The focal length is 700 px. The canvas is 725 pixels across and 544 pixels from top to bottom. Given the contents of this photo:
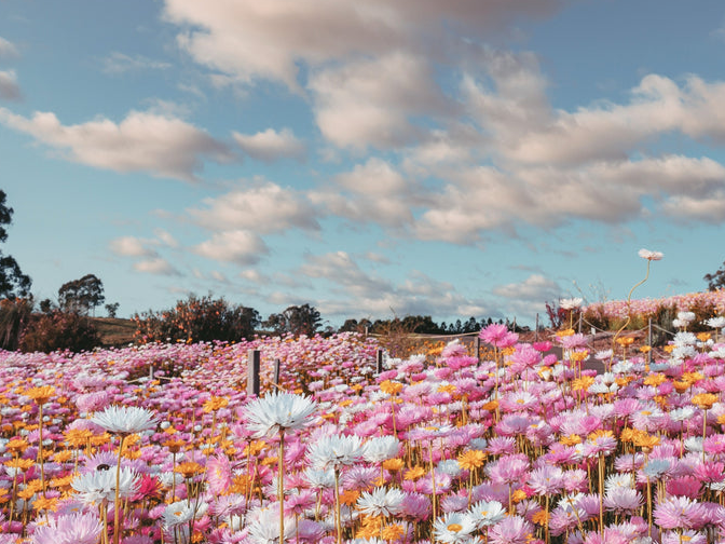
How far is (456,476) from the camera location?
3240mm

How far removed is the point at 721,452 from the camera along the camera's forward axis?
9.20 ft

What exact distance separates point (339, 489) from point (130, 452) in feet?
5.60

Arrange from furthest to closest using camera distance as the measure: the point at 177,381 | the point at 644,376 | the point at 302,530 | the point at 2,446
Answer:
the point at 177,381 → the point at 2,446 → the point at 644,376 → the point at 302,530

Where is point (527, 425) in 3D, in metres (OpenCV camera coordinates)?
(0.78, 0.72, 3.15)

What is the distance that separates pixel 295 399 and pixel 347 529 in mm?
1093

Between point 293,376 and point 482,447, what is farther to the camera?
point 293,376

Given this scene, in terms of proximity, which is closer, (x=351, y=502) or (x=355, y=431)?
(x=351, y=502)

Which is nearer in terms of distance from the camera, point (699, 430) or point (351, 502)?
point (351, 502)

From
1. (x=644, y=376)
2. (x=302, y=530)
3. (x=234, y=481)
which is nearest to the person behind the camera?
(x=302, y=530)

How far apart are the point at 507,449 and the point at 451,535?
3.64ft

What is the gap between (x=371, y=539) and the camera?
222 centimetres

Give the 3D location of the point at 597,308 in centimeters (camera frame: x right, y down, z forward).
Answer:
(503, 78, 1423)

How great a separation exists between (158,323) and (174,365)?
592 centimetres

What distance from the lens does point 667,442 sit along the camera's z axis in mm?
2975

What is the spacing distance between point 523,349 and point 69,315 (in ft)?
55.4

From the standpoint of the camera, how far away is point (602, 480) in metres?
2.61

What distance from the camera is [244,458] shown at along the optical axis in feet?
13.7

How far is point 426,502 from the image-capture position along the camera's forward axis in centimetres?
253

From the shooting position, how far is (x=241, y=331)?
1880 centimetres

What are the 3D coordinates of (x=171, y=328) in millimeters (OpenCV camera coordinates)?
(-4554, 1421, 18051)

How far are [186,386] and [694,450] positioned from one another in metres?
6.90

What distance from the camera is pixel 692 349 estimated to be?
4.69 metres
